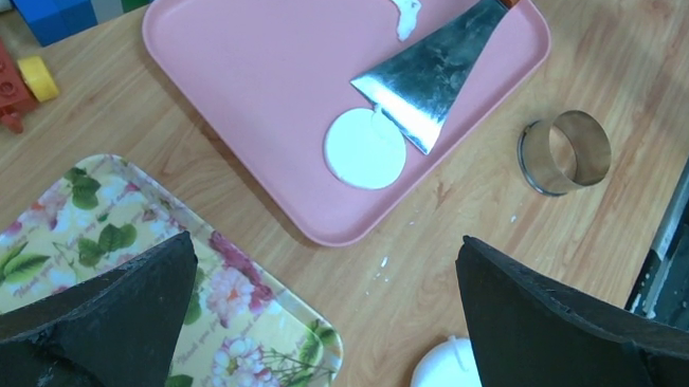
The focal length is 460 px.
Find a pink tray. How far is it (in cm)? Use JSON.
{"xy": [243, 50], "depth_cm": 33.9}
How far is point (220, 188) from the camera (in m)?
0.32
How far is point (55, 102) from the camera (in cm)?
29.5
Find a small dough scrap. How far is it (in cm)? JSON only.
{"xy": [411, 7], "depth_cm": 39.1}
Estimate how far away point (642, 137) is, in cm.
45.4
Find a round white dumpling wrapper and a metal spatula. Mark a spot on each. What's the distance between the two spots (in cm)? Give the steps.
Round white dumpling wrapper: at (365, 148), depth ≈ 35.2 cm
Metal spatula: at (423, 76), depth ≈ 37.0 cm
Difference across the image ≈ 7.7 cm
Depth difference = 37.0 - 35.2 = 1.8 cm
Total distance = √(difference across the image² + depth difference²) = √(7.7² + 1.8²) = 7.9 cm
